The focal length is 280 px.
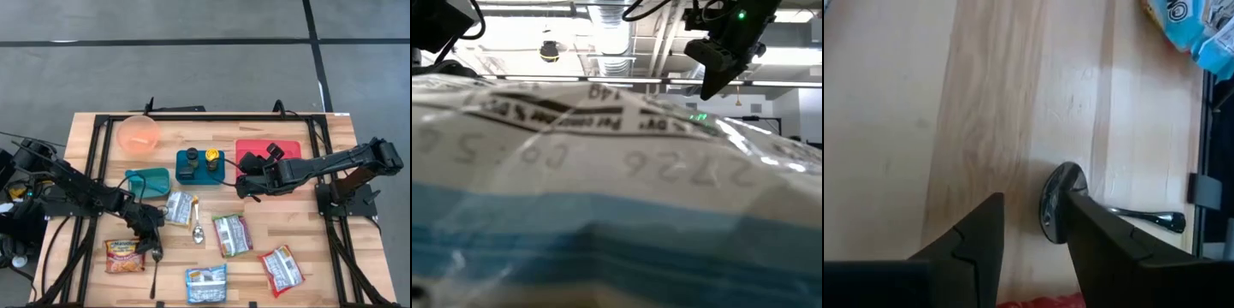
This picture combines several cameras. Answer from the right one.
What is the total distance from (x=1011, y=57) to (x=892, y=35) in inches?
1.99

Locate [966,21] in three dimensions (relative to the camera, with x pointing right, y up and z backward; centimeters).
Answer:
(-2.6, 5.4, -11.1)

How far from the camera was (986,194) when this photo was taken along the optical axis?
117mm

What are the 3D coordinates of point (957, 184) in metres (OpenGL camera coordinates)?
(-0.029, -0.012, -0.109)

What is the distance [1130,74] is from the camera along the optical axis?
18.3 cm

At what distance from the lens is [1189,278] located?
4.5 centimetres

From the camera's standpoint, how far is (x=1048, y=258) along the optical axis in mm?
139

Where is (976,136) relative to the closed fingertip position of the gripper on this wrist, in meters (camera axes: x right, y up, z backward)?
(-0.026, 0.027, -0.005)

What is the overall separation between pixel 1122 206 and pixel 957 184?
11.4 centimetres

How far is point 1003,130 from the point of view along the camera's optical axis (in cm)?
12.3

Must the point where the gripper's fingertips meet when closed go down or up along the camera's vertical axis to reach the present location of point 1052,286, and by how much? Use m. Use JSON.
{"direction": "down", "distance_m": 0.047}

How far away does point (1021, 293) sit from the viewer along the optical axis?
0.128 m

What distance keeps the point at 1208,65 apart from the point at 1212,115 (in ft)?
0.235

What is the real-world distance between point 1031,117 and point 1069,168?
0.099 feet

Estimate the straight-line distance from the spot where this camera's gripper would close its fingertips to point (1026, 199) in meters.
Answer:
0.022

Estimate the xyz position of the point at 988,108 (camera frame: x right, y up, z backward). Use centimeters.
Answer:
(-1.8, 1.9, -11.8)

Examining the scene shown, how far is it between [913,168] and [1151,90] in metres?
0.171

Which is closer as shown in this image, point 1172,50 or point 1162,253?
point 1162,253

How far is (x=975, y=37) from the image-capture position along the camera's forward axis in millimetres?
114

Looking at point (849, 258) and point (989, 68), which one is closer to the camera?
point (849, 258)

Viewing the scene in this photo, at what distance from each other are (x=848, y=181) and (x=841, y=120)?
0.064 ft

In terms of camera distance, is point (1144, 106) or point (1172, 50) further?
point (1172, 50)

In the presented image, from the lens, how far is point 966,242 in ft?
0.212

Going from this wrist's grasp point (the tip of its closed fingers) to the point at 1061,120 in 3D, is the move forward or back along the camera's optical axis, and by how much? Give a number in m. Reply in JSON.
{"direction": "forward", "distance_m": 0.035}

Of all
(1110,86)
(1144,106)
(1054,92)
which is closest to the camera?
(1054,92)

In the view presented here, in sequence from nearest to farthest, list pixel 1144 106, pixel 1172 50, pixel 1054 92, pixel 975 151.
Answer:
pixel 975 151
pixel 1054 92
pixel 1144 106
pixel 1172 50

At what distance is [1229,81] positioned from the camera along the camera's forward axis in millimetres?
252
